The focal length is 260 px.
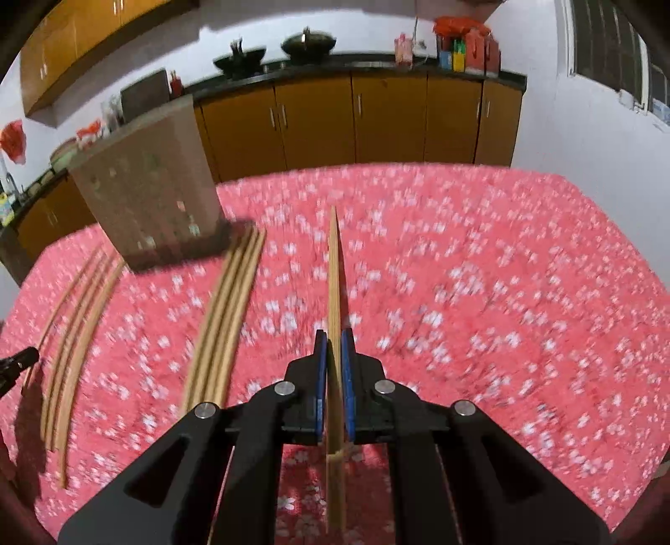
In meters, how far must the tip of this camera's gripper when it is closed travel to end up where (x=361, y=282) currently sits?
0.074

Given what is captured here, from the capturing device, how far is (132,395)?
0.131 meters

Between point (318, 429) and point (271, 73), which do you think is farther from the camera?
point (271, 73)

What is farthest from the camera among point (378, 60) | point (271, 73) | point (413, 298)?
point (378, 60)

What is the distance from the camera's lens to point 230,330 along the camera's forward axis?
0.550ft

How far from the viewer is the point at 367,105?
3.671 ft

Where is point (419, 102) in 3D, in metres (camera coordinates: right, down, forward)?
(0.459, -0.914, 1.117)

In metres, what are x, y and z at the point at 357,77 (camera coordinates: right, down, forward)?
(0.113, -0.956, 1.004)

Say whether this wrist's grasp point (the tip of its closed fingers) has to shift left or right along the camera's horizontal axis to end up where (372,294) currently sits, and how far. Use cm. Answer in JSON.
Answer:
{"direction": "right", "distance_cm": 2.7}

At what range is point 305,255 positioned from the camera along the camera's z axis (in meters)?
0.222

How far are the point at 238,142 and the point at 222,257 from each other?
119.8cm

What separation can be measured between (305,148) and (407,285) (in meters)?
1.267

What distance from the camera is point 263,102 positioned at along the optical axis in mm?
1031

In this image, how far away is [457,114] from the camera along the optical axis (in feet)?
3.847

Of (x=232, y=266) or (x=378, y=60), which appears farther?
(x=378, y=60)

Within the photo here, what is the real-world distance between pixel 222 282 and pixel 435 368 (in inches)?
6.84

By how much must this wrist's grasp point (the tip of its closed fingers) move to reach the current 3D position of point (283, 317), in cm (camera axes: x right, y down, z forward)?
(-3.7, -0.5, 4.8)

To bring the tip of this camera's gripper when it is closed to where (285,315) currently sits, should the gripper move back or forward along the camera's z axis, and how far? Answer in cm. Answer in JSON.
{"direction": "forward", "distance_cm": 4.9}

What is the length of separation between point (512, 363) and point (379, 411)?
12.7 centimetres

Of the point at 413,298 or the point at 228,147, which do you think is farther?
the point at 228,147

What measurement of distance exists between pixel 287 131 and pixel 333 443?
1354 mm

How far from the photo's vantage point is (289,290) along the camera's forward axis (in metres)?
0.195

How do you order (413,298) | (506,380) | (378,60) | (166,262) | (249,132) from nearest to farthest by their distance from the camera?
1. (506,380)
2. (413,298)
3. (166,262)
4. (249,132)
5. (378,60)

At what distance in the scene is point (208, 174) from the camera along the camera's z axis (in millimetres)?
212

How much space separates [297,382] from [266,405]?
1.6cm

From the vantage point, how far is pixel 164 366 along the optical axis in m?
0.150

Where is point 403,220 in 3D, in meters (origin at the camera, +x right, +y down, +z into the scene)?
(0.069, -0.052, 0.249)
